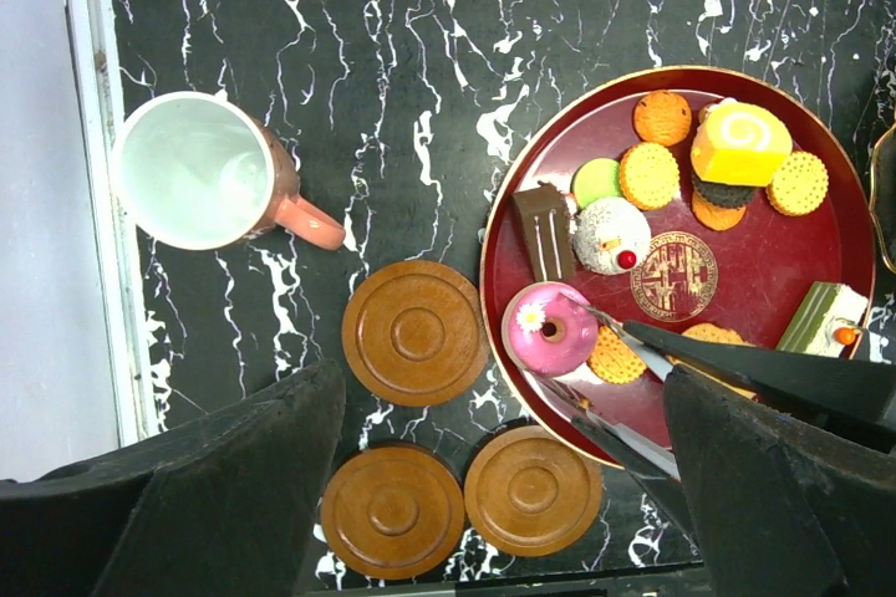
Question: What's the straight-line gap from fingertip to the chocolate slab?
Answer: 22.9 centimeters away.

Question: which way to nudge the arm for the pinkish cup, left or right
Answer: My answer: left.

Question: lateral offset of the red tray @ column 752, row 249 from the gripper fingers?
Answer: Around 19.1 centimeters right.

Question: Compute the distance along the gripper's forward axis from the finger tips to the pinkish cup.
Answer: The pinkish cup is 19.8 centimeters ahead.

Question: Sideways, where's the biscuit compared to the fingertips?
Answer: Roughly 8.2 centimeters right for the biscuit.

Question: Tell me how much farther the gripper must advance to line up with the red tray.
Answer: About 21.9 centimeters.

